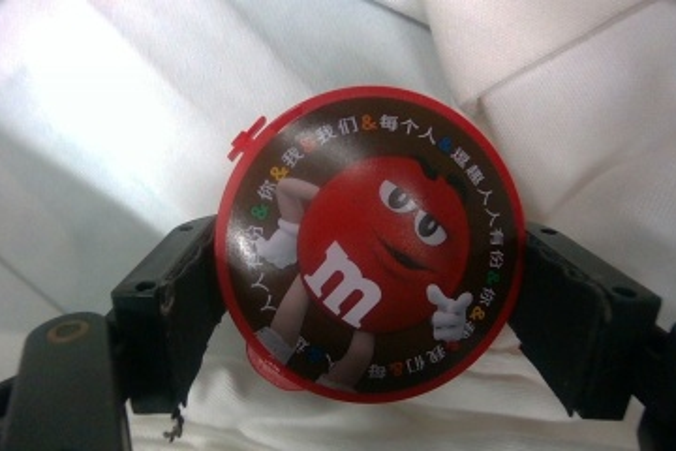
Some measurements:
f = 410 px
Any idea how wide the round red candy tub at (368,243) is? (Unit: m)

0.064 metres

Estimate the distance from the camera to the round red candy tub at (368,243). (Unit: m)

0.083 metres

